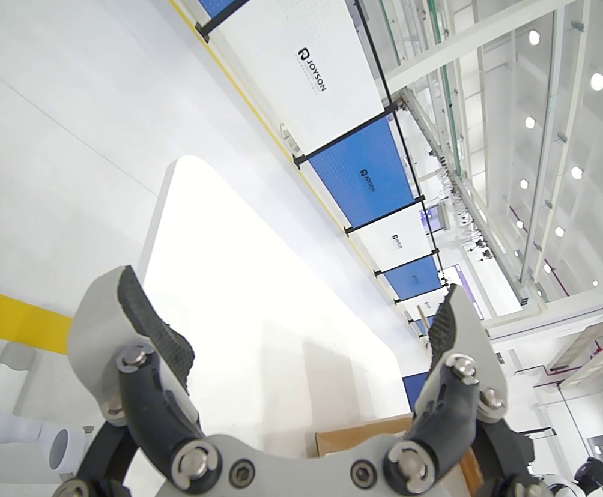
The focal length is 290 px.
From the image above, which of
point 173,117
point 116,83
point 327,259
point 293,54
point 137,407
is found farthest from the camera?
point 327,259

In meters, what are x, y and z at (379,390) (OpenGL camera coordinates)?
(0.188, -0.342, -0.664)

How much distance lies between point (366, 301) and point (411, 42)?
14.901 feet

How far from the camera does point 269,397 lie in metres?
0.291

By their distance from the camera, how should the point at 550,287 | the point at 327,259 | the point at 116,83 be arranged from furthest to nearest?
the point at 550,287 > the point at 327,259 > the point at 116,83

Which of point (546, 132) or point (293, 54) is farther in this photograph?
point (546, 132)

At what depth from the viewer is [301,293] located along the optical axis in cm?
47.3

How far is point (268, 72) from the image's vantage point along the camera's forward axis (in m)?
2.520

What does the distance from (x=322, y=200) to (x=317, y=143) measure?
75.3 cm

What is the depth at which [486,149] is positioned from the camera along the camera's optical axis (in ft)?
19.615

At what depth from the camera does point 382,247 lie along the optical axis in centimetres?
443.2

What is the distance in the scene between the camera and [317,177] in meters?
3.433

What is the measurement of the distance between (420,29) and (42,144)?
19.715 feet

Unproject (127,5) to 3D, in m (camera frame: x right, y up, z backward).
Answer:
(-0.908, 1.273, -1.510)

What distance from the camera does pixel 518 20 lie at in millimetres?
2586

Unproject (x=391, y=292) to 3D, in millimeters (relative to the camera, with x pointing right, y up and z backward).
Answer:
(1698, -821, -5382)

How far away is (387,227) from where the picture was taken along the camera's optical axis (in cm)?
409.5

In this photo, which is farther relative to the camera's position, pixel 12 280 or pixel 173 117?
pixel 173 117

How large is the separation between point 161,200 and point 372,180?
11.270 feet

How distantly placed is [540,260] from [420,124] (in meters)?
3.869

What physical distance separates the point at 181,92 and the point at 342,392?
1820mm

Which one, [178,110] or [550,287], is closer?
[178,110]

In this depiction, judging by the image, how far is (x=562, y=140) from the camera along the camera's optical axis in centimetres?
406.7
